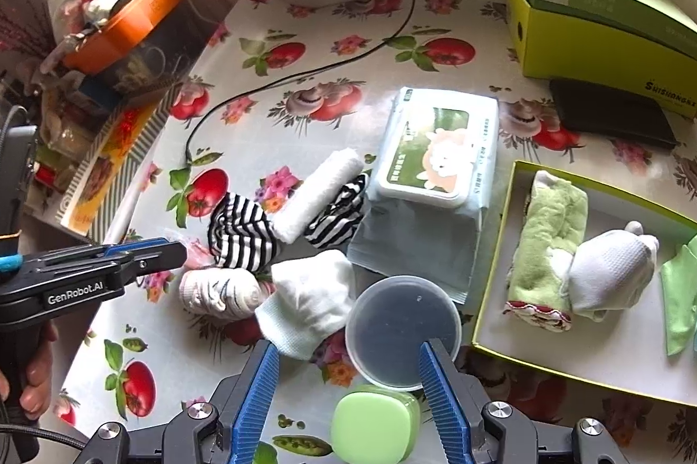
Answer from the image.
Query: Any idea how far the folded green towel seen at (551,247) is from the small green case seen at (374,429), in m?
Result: 0.171 meters
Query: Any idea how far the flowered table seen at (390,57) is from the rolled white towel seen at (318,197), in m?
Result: 0.239 meters
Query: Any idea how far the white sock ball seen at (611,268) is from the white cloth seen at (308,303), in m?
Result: 0.217 meters
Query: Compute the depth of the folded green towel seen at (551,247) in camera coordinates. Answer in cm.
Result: 19.7 centimeters
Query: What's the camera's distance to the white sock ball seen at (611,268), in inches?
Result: 6.4 inches
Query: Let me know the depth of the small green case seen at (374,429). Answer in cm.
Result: 17.3 centimeters
